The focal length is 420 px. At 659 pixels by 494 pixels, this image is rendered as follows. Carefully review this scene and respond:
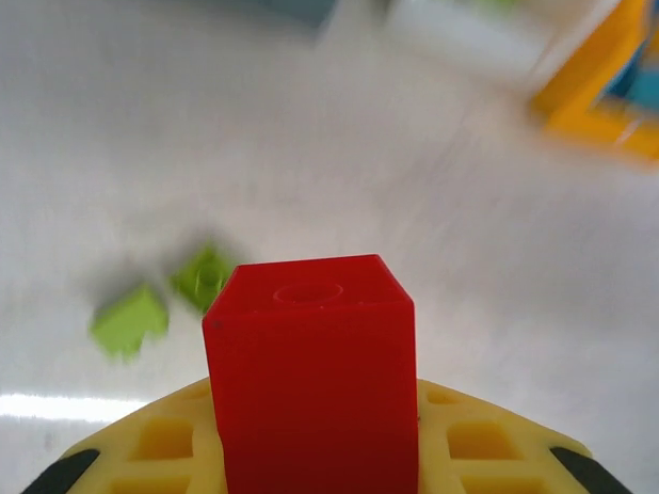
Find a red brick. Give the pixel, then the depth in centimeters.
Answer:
(310,373), 5.9 centimeters

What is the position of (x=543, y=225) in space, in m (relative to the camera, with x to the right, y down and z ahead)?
(0.168, -0.017, 0.330)

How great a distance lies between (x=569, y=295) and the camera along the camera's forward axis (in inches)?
13.59

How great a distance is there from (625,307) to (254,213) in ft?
1.11

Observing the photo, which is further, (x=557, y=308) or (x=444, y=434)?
(x=557, y=308)

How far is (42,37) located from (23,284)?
0.401 feet

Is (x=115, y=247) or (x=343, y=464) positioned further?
(x=115, y=247)

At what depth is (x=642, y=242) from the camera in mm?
376

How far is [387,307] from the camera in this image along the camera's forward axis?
0.198ft

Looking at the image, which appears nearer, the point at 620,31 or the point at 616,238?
the point at 620,31

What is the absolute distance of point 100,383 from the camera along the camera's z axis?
8.61 inches

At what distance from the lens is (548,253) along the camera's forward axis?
0.33 metres

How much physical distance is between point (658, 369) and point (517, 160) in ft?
0.84

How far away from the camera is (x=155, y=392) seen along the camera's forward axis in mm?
229

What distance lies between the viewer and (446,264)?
0.30 m

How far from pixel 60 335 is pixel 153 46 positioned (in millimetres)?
159

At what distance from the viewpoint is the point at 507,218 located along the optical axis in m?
0.32

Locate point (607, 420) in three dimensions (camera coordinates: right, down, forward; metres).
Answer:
(0.244, 0.153, 0.370)
